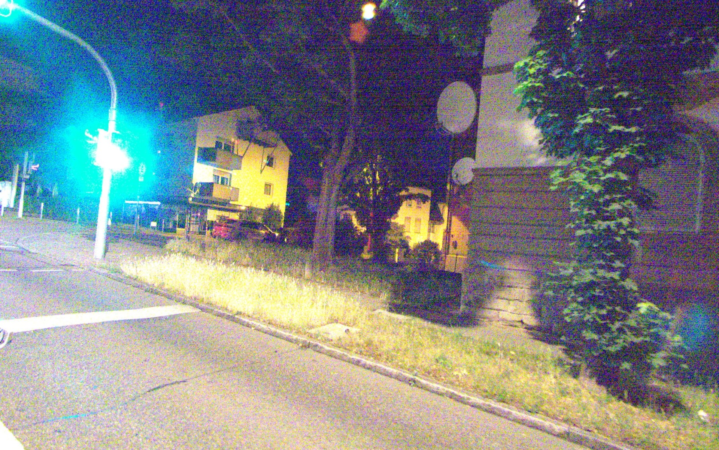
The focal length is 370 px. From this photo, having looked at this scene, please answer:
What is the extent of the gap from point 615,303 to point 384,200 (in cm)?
1997

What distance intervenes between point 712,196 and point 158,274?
9875 millimetres

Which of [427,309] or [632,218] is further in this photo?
[427,309]

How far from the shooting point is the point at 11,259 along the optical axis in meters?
8.27

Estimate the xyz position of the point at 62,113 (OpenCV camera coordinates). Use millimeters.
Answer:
(-18730, -7326, 23184)

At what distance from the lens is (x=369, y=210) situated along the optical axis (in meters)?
24.1

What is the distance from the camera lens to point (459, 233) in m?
21.8

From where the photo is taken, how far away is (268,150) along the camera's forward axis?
36097 mm

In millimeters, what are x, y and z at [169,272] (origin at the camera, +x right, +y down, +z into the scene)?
(-3714, 706, 7167)

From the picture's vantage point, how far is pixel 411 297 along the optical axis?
29.1 feet

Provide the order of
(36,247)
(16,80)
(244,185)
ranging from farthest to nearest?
(244,185) → (16,80) → (36,247)

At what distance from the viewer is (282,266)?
11058mm

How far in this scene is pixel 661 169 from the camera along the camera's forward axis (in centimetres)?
432

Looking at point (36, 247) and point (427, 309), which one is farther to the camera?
point (36, 247)

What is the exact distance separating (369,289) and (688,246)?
618cm

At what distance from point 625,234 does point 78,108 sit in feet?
99.3

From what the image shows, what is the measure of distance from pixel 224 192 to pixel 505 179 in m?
27.2

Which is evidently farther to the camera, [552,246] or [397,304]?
[397,304]

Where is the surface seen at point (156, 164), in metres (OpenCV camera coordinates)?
(-17.87, -5.89, 32.21)

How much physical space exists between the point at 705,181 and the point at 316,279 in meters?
8.15

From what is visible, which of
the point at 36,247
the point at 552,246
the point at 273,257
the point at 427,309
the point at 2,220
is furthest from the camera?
the point at 2,220

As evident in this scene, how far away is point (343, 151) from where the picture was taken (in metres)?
11.8

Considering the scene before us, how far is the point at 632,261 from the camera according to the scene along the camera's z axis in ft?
13.5
